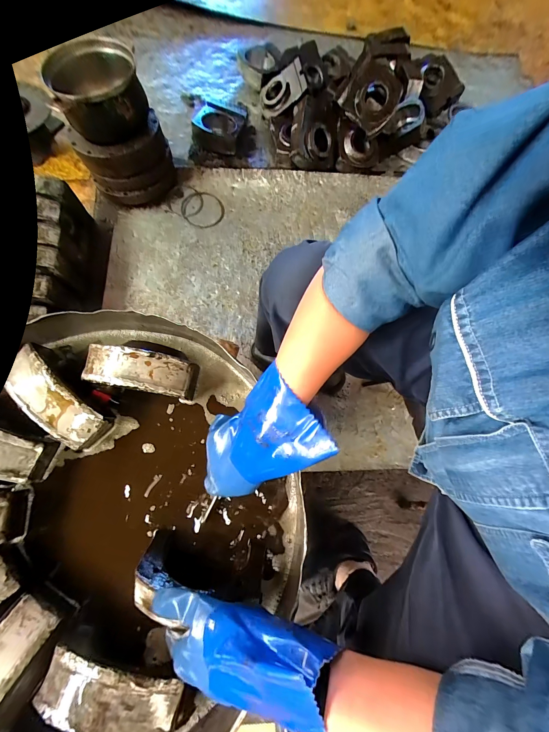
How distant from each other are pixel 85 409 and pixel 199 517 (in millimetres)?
233

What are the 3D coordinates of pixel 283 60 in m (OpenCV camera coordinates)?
(0.039, -1.281, 1.226)

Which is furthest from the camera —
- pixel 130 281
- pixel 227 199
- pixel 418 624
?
pixel 227 199

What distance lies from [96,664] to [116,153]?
1117mm

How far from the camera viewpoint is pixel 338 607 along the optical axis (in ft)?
1.804

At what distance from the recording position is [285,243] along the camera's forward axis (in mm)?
1026

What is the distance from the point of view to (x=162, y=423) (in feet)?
1.587

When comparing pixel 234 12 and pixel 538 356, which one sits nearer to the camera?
pixel 538 356

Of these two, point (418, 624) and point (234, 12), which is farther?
point (234, 12)

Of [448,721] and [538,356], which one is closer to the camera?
[538,356]

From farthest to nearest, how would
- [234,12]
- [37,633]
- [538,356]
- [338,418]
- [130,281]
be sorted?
[234,12]
[130,281]
[338,418]
[37,633]
[538,356]

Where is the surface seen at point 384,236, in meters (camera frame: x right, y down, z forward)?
(0.095, -0.112, 0.253)

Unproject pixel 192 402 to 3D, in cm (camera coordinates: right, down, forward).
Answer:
(-14.0, 6.3, 49.8)

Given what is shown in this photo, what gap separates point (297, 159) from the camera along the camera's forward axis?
40.86 inches

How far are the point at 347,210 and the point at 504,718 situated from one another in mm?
1159

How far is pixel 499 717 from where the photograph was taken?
0.220 metres

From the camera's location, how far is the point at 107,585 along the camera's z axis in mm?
419

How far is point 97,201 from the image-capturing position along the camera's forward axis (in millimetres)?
997

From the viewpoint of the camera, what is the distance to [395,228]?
0.247 meters

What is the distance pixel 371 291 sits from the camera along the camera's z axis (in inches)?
10.83

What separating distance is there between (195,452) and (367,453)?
514 millimetres

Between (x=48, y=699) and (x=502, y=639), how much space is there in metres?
0.499

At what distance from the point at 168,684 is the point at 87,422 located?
0.336m
